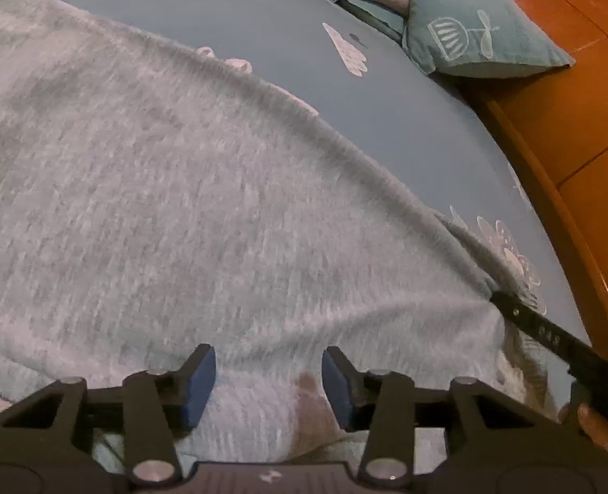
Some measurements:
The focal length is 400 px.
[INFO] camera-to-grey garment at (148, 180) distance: 7 inches
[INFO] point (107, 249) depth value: 6 inches
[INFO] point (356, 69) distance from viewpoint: 19 inches
